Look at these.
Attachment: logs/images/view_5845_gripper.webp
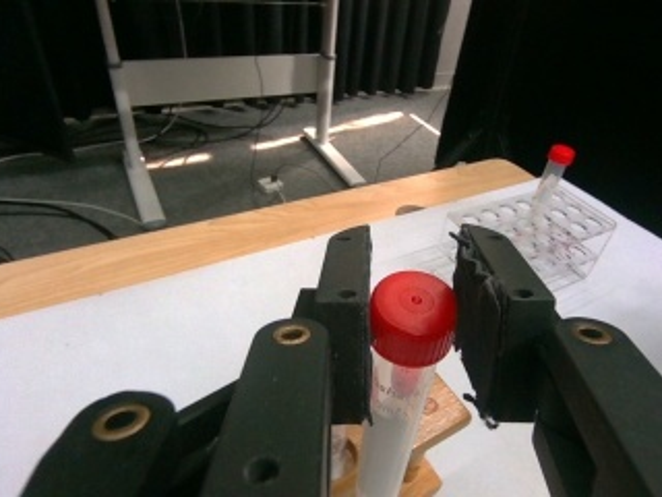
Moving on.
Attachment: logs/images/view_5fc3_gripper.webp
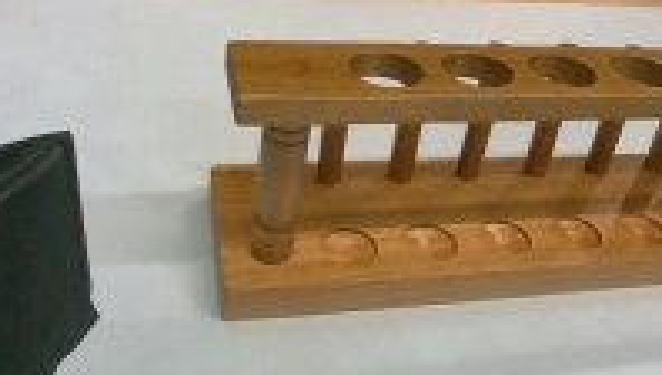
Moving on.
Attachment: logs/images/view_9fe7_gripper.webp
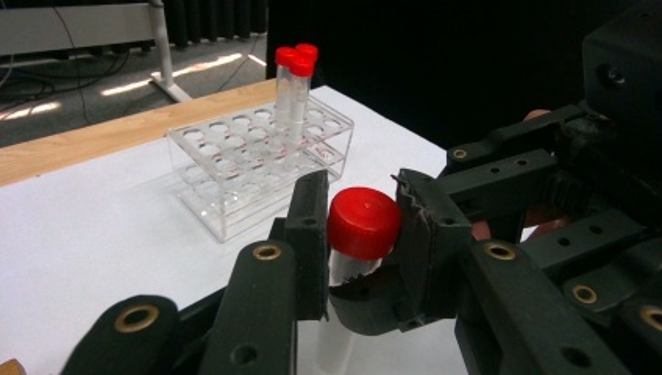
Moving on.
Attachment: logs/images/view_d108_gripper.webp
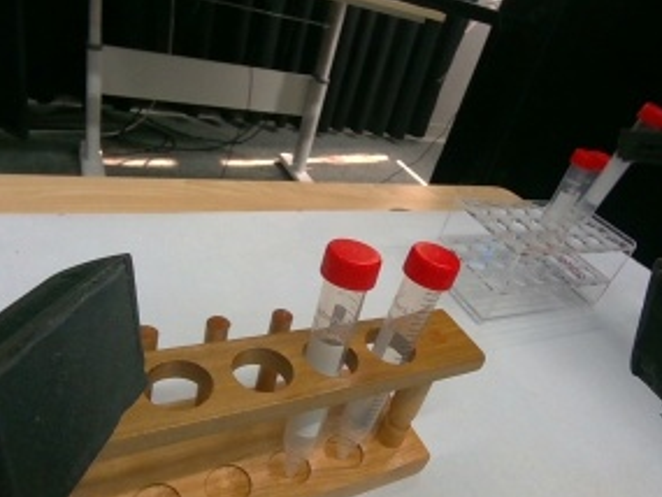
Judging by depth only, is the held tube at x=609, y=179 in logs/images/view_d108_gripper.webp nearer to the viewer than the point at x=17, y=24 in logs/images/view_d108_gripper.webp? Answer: Yes
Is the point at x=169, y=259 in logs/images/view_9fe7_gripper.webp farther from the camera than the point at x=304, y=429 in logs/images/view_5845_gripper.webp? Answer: Yes
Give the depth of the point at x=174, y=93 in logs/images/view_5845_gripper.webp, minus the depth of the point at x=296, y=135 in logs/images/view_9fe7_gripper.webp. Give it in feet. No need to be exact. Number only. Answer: 4
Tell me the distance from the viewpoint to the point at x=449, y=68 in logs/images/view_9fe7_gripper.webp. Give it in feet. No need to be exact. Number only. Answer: 3
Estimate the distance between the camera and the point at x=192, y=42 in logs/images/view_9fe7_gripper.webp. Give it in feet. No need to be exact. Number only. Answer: 7
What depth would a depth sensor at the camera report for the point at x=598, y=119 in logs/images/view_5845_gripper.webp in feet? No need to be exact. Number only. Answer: 4
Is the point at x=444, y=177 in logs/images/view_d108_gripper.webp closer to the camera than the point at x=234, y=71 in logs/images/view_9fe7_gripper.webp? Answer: Yes
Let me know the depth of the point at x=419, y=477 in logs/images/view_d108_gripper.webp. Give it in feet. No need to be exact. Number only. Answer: 1
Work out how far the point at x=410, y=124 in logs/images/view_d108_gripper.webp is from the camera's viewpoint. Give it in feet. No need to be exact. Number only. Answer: 9
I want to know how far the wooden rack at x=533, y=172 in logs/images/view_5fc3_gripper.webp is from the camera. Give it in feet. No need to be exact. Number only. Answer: 1
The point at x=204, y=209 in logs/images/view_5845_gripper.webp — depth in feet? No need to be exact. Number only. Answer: 5
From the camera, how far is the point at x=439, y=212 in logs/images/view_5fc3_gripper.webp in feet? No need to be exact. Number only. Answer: 1
